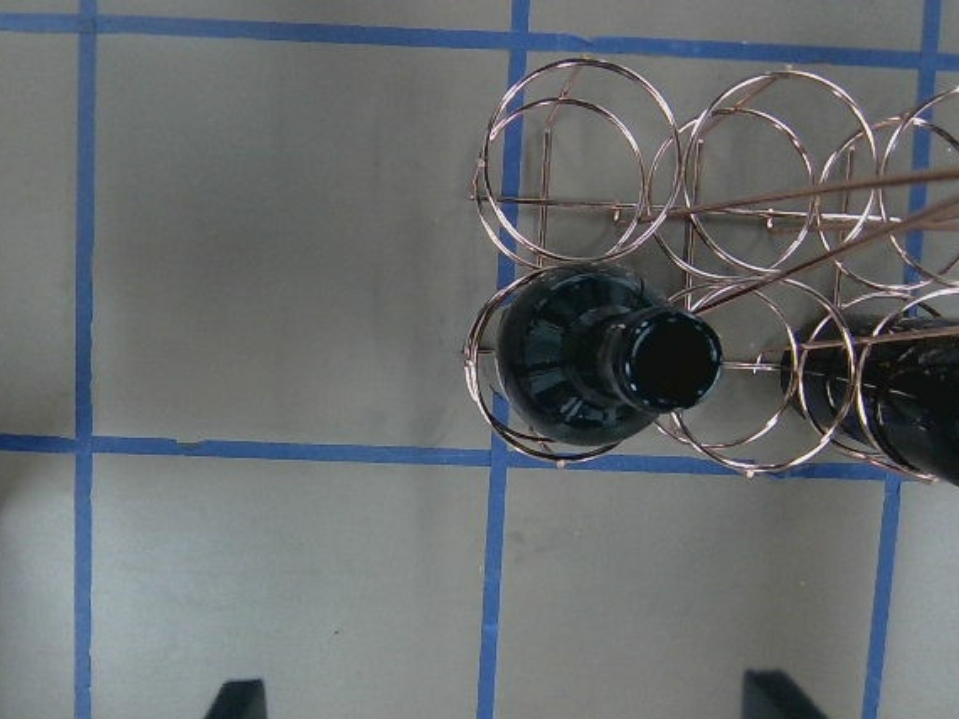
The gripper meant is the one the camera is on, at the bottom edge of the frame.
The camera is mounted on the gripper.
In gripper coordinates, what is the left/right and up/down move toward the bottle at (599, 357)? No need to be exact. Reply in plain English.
Move the gripper 3 centimetres right and 7 centimetres up.
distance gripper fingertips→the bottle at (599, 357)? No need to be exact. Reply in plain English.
approx 11 centimetres
